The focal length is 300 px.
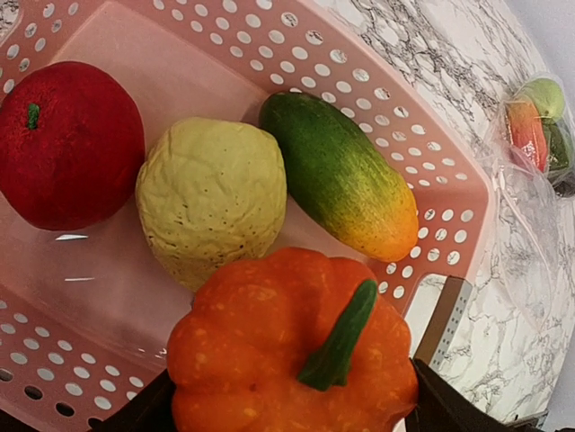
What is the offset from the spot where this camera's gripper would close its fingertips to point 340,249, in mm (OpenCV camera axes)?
(32, -34, 115)

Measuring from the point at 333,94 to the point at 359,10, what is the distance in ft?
0.455

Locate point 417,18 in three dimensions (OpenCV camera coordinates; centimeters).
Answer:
(13.2, -21.6, 25.4)

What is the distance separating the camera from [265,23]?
128 mm

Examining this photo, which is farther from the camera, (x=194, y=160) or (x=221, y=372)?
(x=194, y=160)

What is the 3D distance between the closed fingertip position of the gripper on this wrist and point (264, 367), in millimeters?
32

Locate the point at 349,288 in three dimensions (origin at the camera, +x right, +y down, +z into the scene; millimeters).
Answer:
(16, 19, 83)

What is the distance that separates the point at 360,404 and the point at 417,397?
0.067 ft

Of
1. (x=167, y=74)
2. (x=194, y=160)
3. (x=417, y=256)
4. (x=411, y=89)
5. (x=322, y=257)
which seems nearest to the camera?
(x=322, y=257)

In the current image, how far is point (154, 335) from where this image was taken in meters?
0.163

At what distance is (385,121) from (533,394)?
0.649 metres

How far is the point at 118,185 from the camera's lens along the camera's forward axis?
0.372ft

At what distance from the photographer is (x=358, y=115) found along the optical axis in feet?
0.553

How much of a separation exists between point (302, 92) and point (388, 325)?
0.141 metres

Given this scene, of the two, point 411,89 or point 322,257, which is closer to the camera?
point 322,257

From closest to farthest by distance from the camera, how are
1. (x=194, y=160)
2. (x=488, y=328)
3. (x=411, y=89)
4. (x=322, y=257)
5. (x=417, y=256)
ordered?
(x=322, y=257) < (x=194, y=160) < (x=411, y=89) < (x=417, y=256) < (x=488, y=328)

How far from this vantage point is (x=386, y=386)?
7.2 cm

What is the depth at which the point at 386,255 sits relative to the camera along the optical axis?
6.60 inches

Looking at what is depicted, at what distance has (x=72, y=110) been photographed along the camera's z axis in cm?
8.7

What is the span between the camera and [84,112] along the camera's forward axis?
90mm

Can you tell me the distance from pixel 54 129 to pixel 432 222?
0.210 m

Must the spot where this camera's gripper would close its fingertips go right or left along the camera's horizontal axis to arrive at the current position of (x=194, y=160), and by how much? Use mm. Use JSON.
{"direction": "left", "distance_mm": 38}

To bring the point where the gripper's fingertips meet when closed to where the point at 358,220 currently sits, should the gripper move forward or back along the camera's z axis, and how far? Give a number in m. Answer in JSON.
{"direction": "forward", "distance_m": 0.062}

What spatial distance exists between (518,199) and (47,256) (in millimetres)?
489

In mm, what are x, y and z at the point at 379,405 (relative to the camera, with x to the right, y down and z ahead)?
(24, 50, 70)

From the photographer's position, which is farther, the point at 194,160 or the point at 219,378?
the point at 194,160

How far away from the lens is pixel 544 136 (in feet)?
0.923
